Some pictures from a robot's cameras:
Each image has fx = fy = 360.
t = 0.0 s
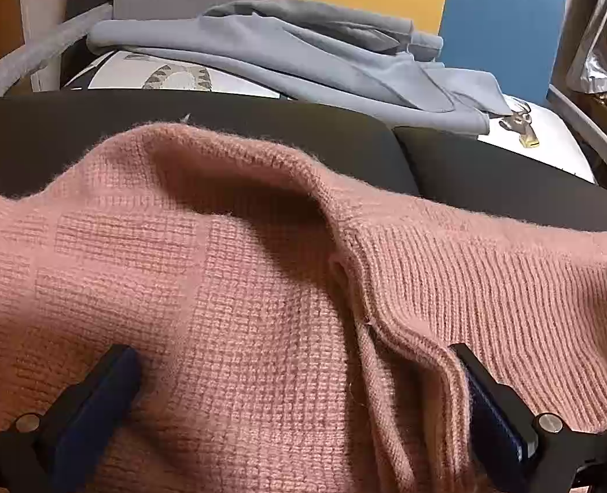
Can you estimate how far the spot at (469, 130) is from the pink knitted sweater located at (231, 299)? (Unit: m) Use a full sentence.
The vector from the pink knitted sweater located at (231, 299) to the spot at (469, 130) has a length of 0.541 metres.
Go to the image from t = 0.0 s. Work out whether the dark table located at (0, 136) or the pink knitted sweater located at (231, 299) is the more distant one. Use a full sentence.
Measured from the camera, the farther of the dark table located at (0, 136) and the pink knitted sweater located at (231, 299) is the dark table.
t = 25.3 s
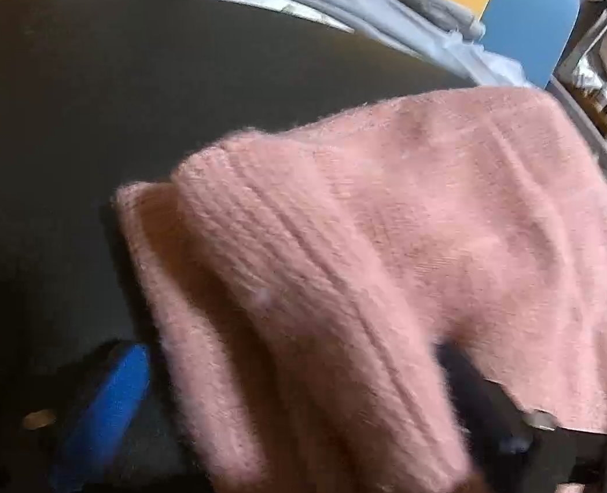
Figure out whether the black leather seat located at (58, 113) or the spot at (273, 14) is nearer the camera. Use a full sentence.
Comparing the spot at (273, 14) and the black leather seat located at (58, 113), the smaller distance from the camera belongs to the black leather seat located at (58, 113).
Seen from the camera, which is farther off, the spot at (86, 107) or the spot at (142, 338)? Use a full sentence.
Of the spot at (86, 107) and the spot at (142, 338), the camera is farther from the spot at (86, 107).
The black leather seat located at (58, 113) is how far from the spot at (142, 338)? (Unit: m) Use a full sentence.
Measured in 3D, the distance from the spot at (142, 338) to the black leather seat located at (58, 113) is 0.140 metres.
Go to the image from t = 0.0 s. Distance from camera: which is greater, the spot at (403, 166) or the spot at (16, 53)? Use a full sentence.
Of the spot at (403, 166) and the spot at (16, 53), the one sitting further away is the spot at (16, 53).
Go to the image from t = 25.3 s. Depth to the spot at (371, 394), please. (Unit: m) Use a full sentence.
Measured from the camera, the spot at (371, 394) is 0.086 metres away.
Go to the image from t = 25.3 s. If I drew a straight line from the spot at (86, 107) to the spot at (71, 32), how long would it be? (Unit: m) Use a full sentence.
The 3D distance between the spot at (86, 107) and the spot at (71, 32) comes to 0.115 metres.
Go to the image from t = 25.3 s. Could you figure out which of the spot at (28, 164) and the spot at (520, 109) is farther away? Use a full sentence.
Between the spot at (28, 164) and the spot at (520, 109), the more distant from the lens is the spot at (520, 109).
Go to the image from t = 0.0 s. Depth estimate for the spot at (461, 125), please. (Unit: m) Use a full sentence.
The camera is separated from the spot at (461, 125) by 0.515 metres.
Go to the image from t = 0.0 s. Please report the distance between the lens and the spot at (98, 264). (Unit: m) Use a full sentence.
From the look of it, the spot at (98, 264) is 0.117 metres from the camera.
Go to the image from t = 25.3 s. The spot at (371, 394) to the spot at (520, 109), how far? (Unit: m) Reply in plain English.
Straight-line distance, the spot at (371, 394) to the spot at (520, 109): 0.176 metres.
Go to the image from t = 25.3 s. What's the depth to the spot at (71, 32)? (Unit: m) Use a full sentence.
Along the camera's viewing axis, the spot at (71, 32) is 0.199 metres out.
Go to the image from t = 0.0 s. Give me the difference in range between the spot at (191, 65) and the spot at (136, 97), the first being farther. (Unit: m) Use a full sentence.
The spot at (191, 65) sits deeper in the scene than the spot at (136, 97), by 0.230 metres.
